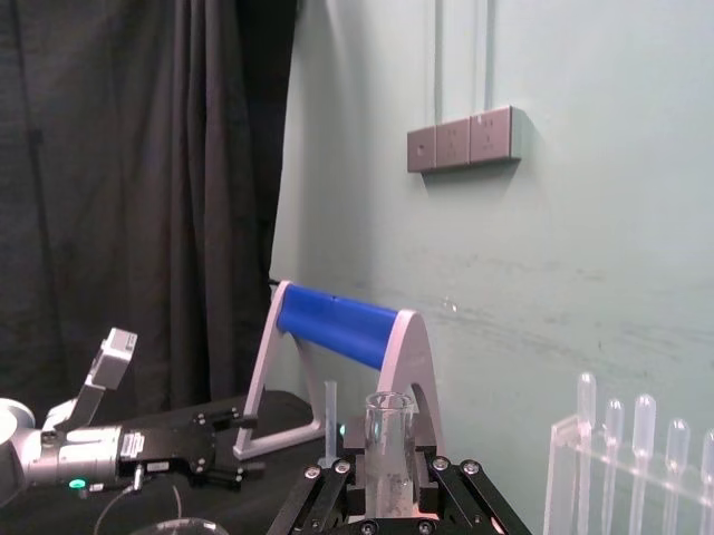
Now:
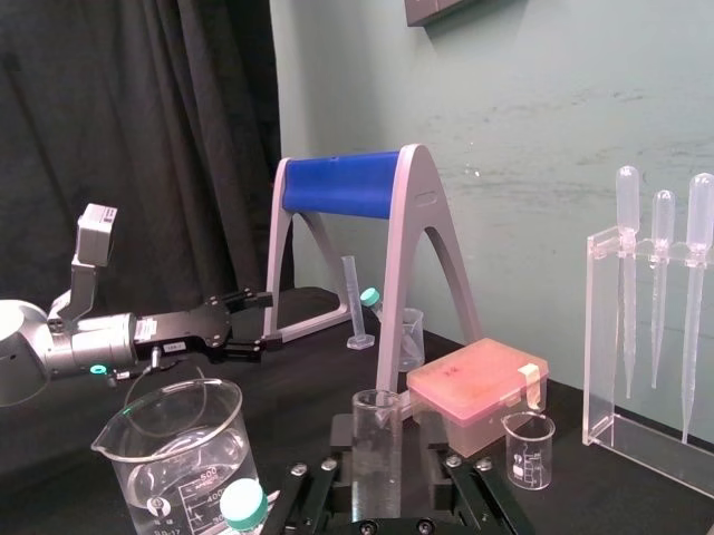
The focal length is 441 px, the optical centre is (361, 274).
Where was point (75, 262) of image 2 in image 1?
[87, 381]
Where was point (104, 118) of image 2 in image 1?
[111, 196]
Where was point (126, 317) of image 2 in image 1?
[117, 431]
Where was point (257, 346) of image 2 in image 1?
[239, 475]
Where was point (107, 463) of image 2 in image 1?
out of view
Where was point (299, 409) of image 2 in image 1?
out of view
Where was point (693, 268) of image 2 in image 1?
[637, 474]
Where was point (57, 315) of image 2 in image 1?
[53, 428]
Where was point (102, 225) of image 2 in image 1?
[123, 353]
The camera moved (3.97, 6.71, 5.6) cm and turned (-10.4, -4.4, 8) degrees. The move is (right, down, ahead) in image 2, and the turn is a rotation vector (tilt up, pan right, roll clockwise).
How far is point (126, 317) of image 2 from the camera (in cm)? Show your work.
Same point in image 1: (117, 431)
Lens distortion: small
With the camera's turn undone = (117, 431) rotated by (10.4, 4.4, -8) degrees = (187, 369)
Shift in x = 187 - 126 = 61 px
Pixels from centre = 187 - 361 = -174 px
Depth = (focal length * move right - pixels from centre * move ahead) / shift = (441 * 3.97 - (-174) * 5.6) / 61 = (1750.77 - (-974.4)) / 61 = 2725.17 / 61 = 44.7 cm
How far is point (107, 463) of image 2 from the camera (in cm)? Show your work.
Same point in image 1: out of view, so can't triangulate
Depth by eye ≈ 45.5 cm
